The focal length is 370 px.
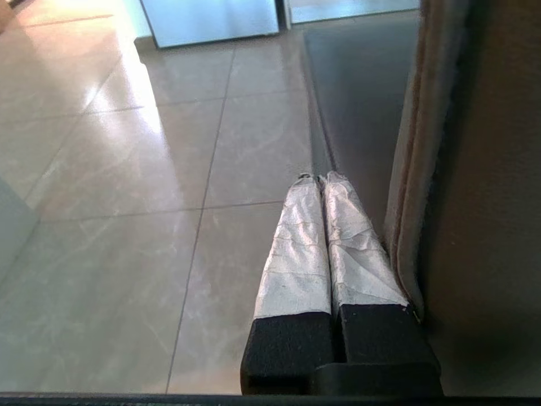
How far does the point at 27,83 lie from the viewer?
183.2 centimetres

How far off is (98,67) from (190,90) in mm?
609

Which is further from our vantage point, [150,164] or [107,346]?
[150,164]

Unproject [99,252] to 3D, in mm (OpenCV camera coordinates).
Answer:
(-465, 135, 1019)

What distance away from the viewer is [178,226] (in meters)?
1.044

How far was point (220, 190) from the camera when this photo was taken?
112.5cm

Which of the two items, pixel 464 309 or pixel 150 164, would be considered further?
pixel 150 164

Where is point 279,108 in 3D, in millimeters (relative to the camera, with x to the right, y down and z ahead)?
(40, -359, 1398)

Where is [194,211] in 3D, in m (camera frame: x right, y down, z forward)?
(-0.219, 0.026, 1.079)

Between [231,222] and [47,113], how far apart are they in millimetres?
1110

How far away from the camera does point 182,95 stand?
1.565m

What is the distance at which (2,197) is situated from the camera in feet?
3.415

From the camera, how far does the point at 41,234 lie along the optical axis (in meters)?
1.101

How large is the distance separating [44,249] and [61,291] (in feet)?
0.593

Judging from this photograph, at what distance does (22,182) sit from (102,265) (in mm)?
557

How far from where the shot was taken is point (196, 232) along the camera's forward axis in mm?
1022

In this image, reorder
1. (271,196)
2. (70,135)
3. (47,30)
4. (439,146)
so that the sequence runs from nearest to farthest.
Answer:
(439,146) → (271,196) → (70,135) → (47,30)

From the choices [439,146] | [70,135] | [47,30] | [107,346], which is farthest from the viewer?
[47,30]

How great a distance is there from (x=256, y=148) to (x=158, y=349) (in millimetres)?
698

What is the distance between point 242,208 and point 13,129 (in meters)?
1.139

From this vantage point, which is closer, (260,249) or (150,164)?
(260,249)

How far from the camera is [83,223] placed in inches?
43.48

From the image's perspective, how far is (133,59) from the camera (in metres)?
1.875
